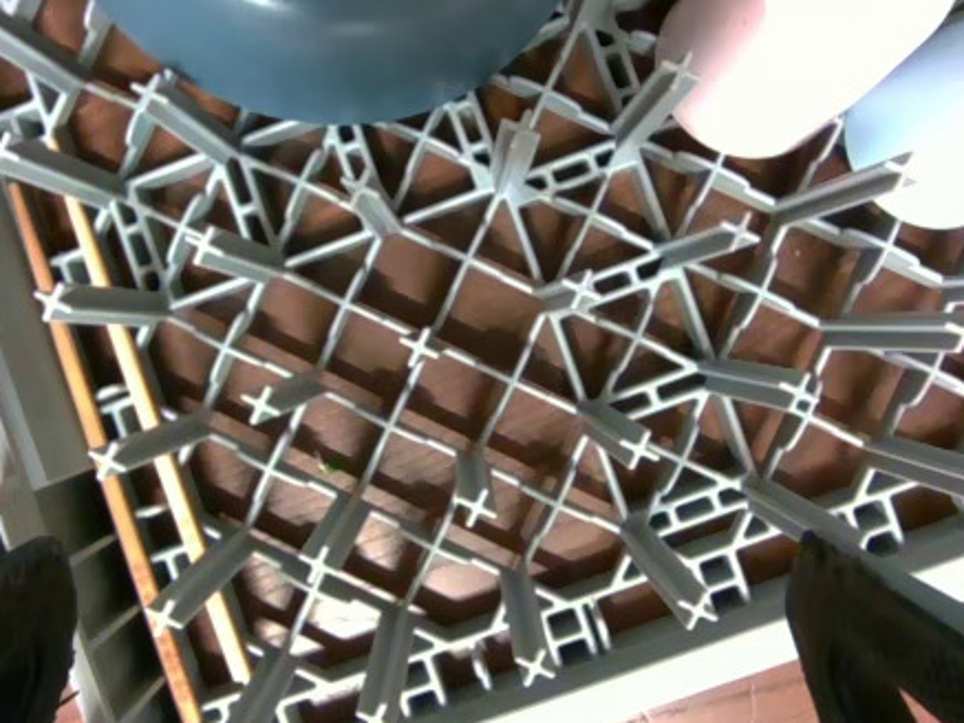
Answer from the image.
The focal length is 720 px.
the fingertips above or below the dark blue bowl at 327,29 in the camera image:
below
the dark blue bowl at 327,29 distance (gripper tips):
7 inches
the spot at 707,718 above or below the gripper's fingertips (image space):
below
